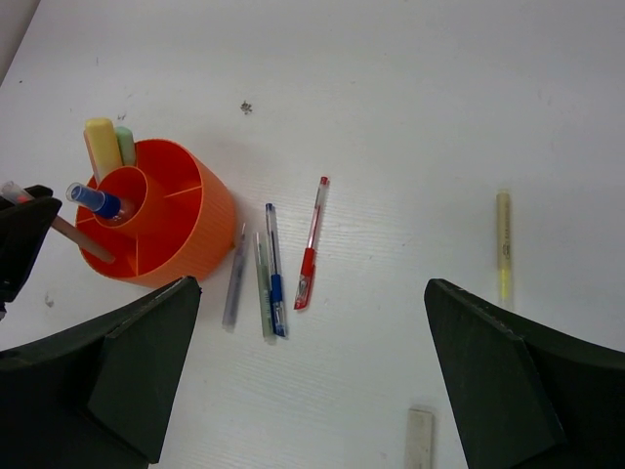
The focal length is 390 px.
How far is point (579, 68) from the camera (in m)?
0.393
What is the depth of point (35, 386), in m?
0.064
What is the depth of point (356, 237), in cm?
40.5
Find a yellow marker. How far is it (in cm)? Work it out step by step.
Pixel: (99, 129)
Opposite edges: (96, 118), (109, 172)
Apparent span = √((109 − 96)² + (172 − 118)²) = 56 px
Physical span ≈ 5.1 cm
Distance = focal length × physical span / apparent span = 390 × 5.1 / 56 = 35.5 cm
